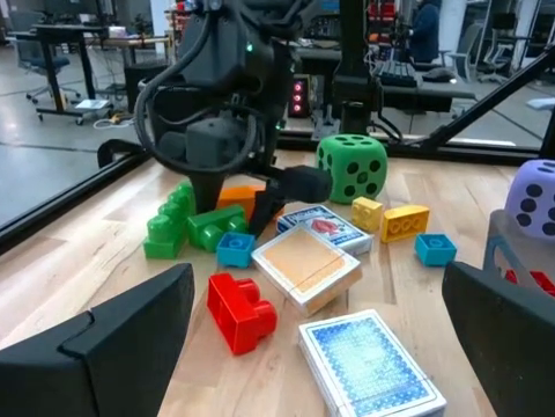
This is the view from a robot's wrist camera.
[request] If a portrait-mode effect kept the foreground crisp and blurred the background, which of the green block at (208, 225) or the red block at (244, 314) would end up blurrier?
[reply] the green block
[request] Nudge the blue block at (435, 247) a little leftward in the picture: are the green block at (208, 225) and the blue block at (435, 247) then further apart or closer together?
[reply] closer together
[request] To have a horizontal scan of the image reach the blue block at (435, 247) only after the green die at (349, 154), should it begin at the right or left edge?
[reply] left
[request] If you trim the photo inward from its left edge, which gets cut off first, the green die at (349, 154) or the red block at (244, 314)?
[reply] the red block
